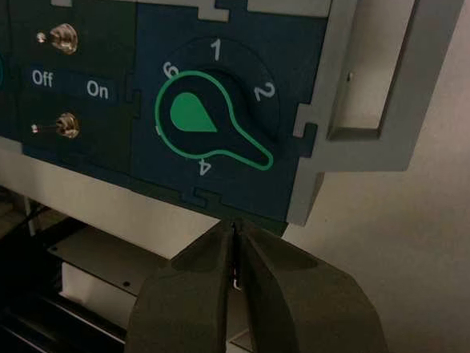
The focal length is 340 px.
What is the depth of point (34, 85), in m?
0.228
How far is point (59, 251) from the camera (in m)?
0.546
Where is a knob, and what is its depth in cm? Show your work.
Pixel: (206, 127)
Opposite edges: (155, 106), (255, 123)
Size in pixels = √((255 − 155)² + (123 − 106)²) = 101 px
Actual size ≈ 5.0 cm
Distance from the camera = focal length × actual size ÷ size in pixels = 340 × 5.0 ÷ 101 = 16.8 cm
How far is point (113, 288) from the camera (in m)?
0.506
